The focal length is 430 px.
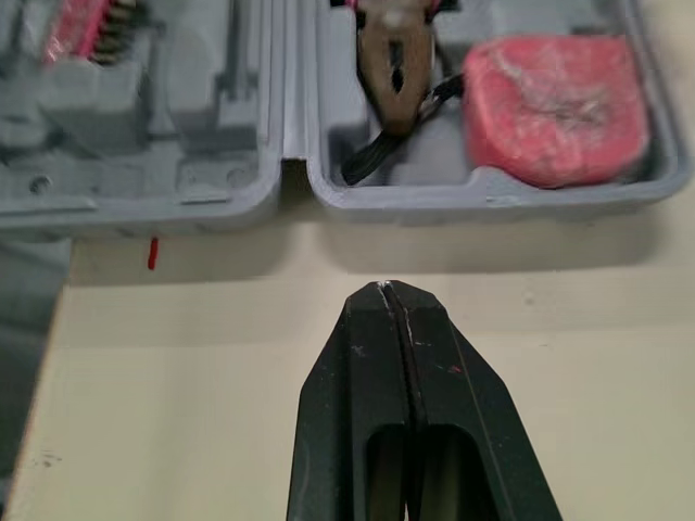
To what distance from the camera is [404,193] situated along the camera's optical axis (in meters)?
0.13

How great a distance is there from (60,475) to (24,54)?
0.514 feet

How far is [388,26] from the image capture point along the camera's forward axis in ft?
0.51

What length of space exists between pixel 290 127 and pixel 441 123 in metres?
0.06

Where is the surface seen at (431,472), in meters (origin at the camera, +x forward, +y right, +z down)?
(0.060, 0.011, 0.030)

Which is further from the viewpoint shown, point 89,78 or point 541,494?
point 89,78

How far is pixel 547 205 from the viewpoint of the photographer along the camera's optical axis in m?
0.13

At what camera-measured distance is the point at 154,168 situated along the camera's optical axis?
0.500 feet

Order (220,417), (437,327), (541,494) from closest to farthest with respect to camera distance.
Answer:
1. (541,494)
2. (437,327)
3. (220,417)

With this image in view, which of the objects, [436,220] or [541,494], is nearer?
[541,494]

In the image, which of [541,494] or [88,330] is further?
[88,330]

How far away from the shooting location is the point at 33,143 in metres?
0.15

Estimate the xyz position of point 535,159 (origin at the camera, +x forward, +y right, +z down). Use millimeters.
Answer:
(130, 57, -31)

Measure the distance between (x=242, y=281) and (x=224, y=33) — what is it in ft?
0.31

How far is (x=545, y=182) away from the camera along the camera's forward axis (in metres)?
0.13

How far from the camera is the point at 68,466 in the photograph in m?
0.13

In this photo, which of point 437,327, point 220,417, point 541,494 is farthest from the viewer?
point 220,417

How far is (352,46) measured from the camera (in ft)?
0.50

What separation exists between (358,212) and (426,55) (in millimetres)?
70

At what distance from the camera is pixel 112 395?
0.450ft

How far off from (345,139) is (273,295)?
0.195 ft

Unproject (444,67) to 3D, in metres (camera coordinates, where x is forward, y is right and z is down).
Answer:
(0.163, 0.036, -0.074)

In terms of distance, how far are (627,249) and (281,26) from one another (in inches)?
5.93
